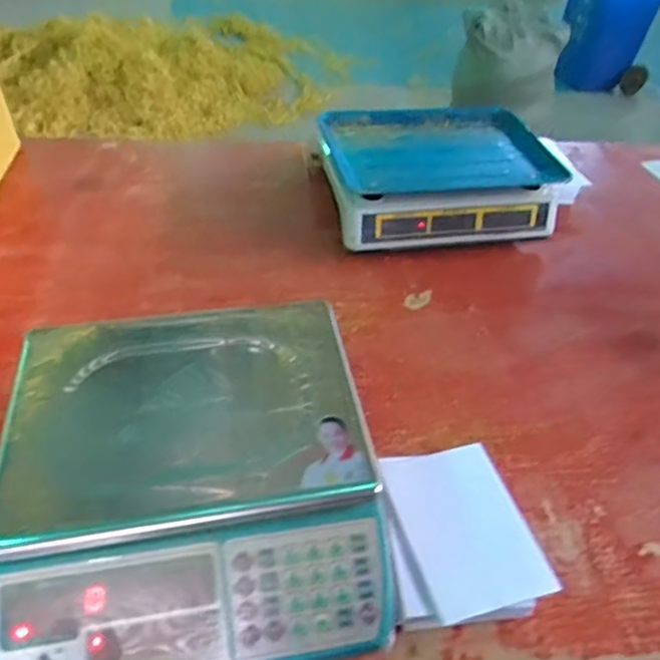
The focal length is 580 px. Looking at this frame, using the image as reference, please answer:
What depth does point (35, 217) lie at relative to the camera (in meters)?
0.856

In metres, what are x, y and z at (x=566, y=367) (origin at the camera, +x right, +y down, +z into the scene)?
(0.286, 0.045, 0.705)

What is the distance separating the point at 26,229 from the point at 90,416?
1.540 ft

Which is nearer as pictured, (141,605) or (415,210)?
(141,605)

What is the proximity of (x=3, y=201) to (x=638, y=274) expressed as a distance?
96.7 cm

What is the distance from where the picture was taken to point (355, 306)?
750 millimetres

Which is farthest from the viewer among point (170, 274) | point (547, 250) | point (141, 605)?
point (547, 250)

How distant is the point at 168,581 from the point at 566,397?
477 millimetres

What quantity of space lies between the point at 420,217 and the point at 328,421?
402mm

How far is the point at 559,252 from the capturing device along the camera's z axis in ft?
2.916

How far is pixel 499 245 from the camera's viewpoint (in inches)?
34.54

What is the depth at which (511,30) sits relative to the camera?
214.2 cm

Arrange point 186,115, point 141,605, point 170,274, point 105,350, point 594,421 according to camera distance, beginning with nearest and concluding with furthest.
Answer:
point 141,605 → point 105,350 → point 594,421 → point 170,274 → point 186,115

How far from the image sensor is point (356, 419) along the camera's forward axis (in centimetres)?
50.2

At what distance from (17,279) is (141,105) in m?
2.108

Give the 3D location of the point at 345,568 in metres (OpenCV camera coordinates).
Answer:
(0.012, 0.185, 0.452)

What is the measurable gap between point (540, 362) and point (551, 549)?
24.5 centimetres

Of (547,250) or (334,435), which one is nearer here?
(334,435)

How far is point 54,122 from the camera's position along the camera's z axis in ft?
8.322

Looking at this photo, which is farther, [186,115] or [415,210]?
[186,115]

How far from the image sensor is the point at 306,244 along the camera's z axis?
836mm

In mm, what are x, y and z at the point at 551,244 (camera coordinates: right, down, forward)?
(341, -132, 900)

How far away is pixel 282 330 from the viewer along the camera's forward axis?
0.558m
